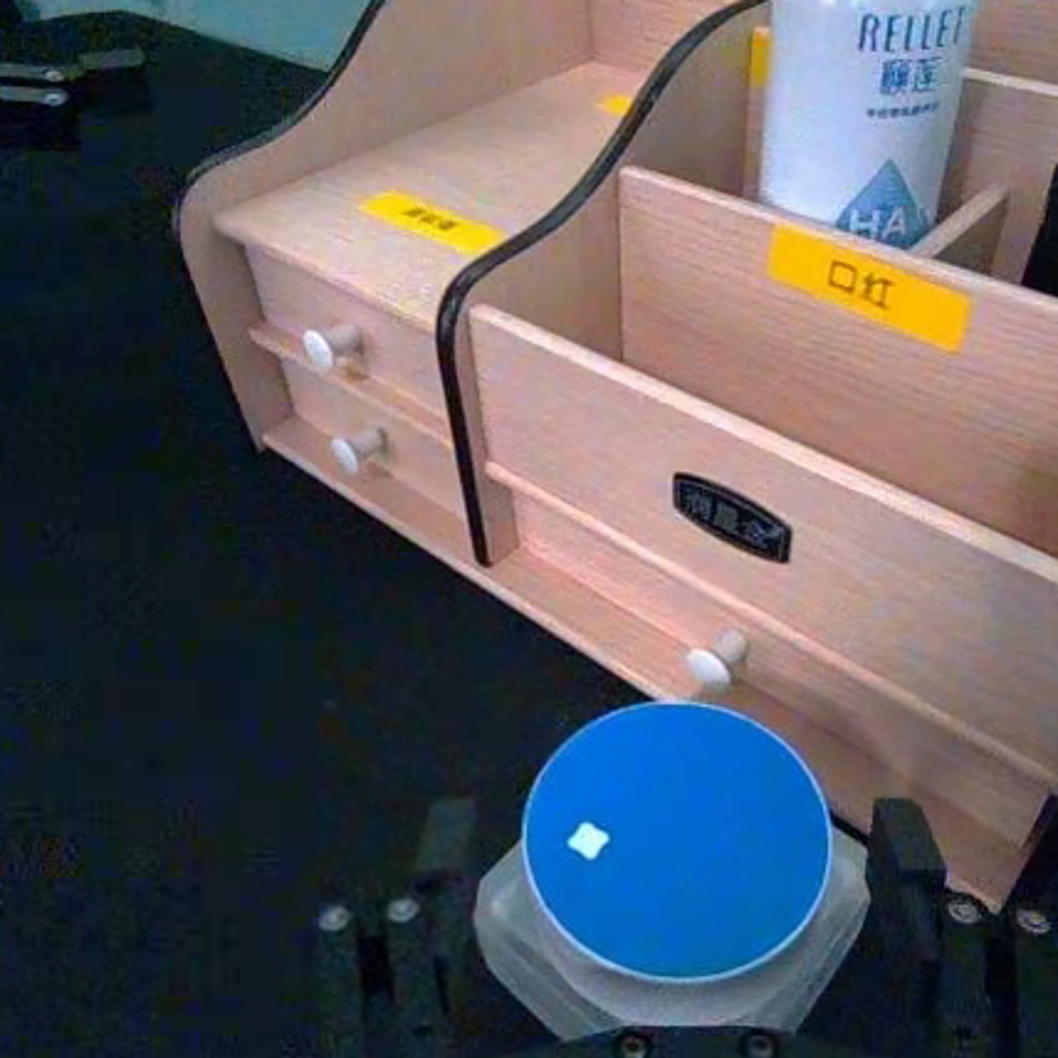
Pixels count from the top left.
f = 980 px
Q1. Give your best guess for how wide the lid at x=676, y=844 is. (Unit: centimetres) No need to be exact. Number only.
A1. 5

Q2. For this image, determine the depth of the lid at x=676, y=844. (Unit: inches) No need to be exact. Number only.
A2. 7

